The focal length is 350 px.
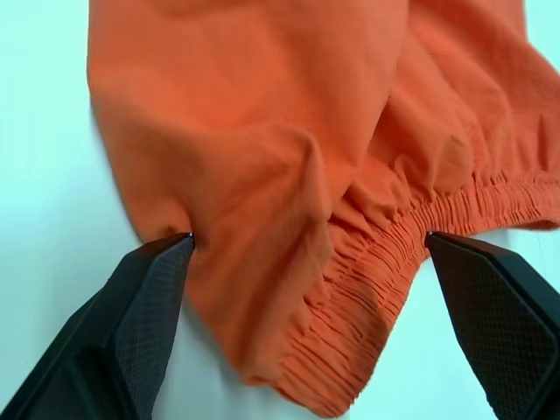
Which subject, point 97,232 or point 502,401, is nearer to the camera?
point 502,401

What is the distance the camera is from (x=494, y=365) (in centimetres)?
7.1

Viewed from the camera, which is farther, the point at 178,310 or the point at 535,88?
the point at 535,88

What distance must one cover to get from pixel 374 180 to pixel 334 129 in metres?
0.023

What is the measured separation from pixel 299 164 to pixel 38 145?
7.5cm

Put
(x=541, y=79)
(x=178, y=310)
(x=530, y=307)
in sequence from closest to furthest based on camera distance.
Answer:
1. (x=530, y=307)
2. (x=178, y=310)
3. (x=541, y=79)

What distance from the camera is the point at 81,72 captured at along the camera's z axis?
10.5cm

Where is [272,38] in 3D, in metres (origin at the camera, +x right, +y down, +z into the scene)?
(-0.001, -0.056, 0.112)

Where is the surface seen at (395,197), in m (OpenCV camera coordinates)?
(0.041, -0.004, 0.119)

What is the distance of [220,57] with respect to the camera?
111 mm

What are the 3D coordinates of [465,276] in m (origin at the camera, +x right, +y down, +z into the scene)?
(0.046, 0.016, 0.084)

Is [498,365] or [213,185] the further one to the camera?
[213,185]

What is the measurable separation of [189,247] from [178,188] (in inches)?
0.88

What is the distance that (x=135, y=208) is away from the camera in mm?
105

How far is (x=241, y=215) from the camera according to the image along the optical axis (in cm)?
9.7

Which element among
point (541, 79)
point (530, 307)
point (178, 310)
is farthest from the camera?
point (541, 79)

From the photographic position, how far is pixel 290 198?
9.7 cm

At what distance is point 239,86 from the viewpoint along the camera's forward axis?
0.109 metres

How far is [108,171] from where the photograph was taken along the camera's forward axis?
0.106 metres

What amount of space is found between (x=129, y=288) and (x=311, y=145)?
0.059m

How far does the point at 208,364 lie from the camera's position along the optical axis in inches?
3.90

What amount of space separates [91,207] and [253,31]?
7.6 centimetres

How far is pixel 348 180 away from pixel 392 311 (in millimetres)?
44
